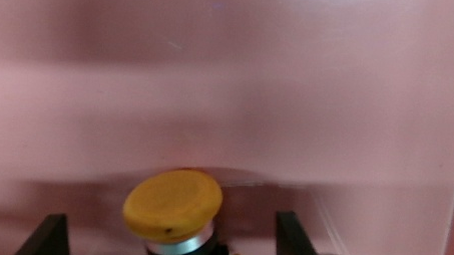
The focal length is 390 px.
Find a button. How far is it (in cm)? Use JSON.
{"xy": [172, 205], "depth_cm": 15.1}
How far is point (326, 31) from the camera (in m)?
0.150
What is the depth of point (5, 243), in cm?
18.8
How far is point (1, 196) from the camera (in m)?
0.181
